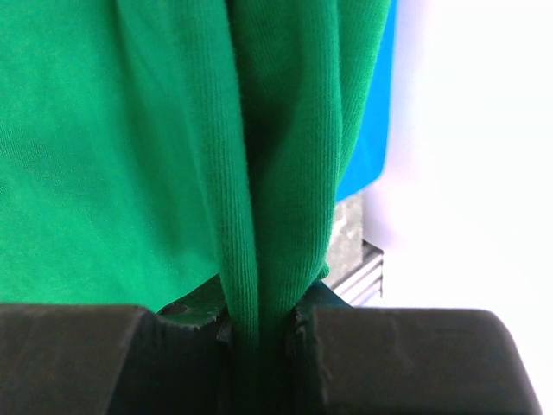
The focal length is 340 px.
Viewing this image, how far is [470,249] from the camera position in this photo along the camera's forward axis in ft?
1.158

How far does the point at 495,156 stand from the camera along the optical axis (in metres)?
0.291

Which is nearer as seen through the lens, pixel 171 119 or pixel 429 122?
pixel 171 119

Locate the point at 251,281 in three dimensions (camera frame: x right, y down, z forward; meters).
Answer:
(-0.008, 0.018, 0.080)

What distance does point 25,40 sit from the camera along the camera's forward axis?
0.133m

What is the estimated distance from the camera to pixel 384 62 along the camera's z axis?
288 millimetres

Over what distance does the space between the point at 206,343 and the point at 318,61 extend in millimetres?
61

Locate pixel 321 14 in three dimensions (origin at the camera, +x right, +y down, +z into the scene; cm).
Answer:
(0.8, -4.1, 7.2)

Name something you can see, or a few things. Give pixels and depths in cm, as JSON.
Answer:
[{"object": "green t-shirt", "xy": [104, 130], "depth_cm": 15.1}]

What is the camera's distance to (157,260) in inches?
6.77

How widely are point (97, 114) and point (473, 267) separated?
37.1 centimetres

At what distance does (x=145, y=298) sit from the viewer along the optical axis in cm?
18.0

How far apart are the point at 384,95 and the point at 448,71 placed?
2.18 inches

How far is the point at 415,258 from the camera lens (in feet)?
1.379

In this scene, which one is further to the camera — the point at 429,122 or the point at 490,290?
the point at 490,290

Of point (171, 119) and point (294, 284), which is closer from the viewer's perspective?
point (294, 284)

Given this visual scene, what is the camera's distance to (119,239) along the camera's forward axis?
0.557 ft

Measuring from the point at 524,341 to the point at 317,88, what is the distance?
1.340ft
